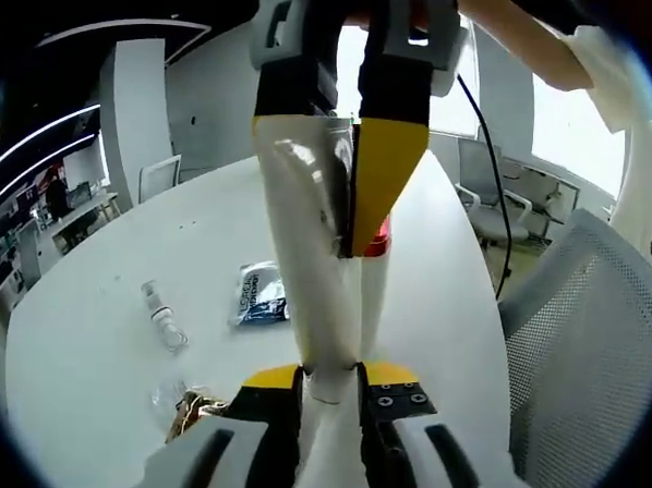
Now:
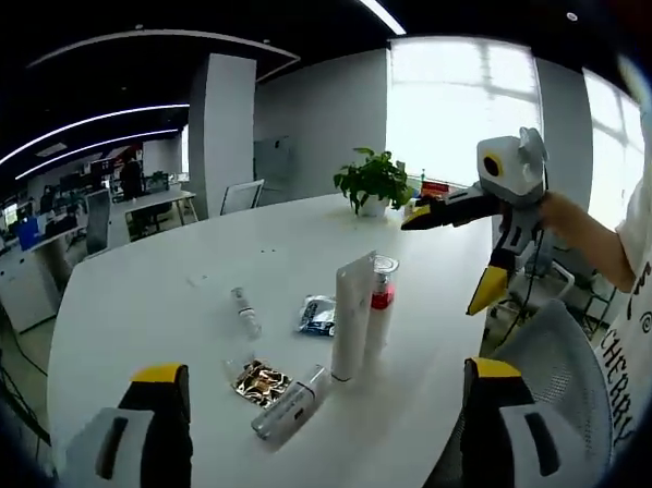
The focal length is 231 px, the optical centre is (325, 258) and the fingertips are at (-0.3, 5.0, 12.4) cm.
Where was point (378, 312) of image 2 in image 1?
[374, 263]
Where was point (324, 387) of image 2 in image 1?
[310, 409]
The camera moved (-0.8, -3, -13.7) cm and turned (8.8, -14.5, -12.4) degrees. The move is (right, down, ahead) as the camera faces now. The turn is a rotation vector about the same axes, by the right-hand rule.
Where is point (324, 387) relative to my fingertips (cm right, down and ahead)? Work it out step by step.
In image 1: (310, 409)
Lens distortion: noticeable, but triangulation still works here
Without the rotation = (310, 409) rotated by (-8.8, 14.5, 12.4) degrees = (330, 464)
Disparity in y = 464 − 387 = 77 px
Pixels from centre = 464 − 258 = 206 px
Depth = (focal length × move down − pixels from centre × move ahead) ÷ disparity = (231 × (-3) − 206 × (-13.7)) ÷ 77 = (-693 − (-2822.2)) ÷ 77 = 2129.2 ÷ 77 = 27.7 cm
Right of the camera ≈ -0.2 cm
Down from the camera ≈ 17.3 cm
From the fingertips = (right, down, depth) − fingertips = (-0.2, 17.3, 27.7) − (-0.3, 5.0, 12.4) = (0.1, 12.3, 15.3) cm
Is that point where the fingertips would close? no
